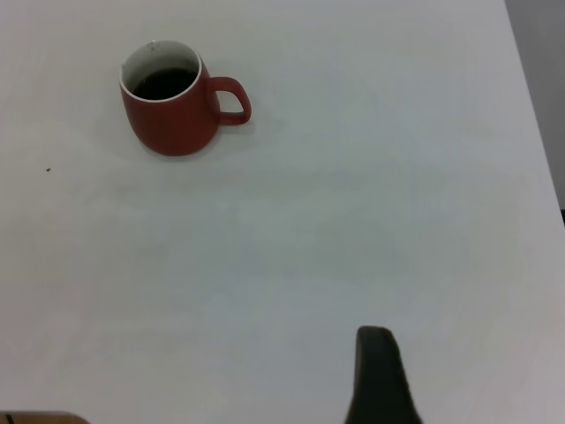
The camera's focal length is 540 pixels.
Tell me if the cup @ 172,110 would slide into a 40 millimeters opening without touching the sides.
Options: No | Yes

No

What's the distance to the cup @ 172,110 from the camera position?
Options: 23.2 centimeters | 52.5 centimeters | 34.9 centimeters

52.5 centimeters

